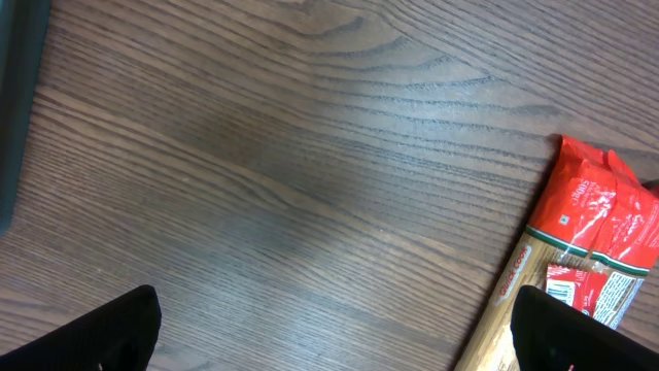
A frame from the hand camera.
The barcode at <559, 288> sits 19 centimetres from the gripper's fingertips.
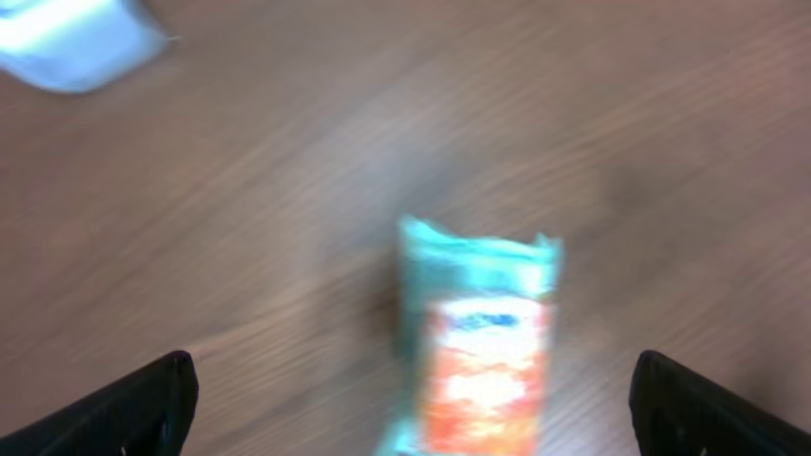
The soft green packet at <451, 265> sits 12 centimetres from the gripper's fingertips.
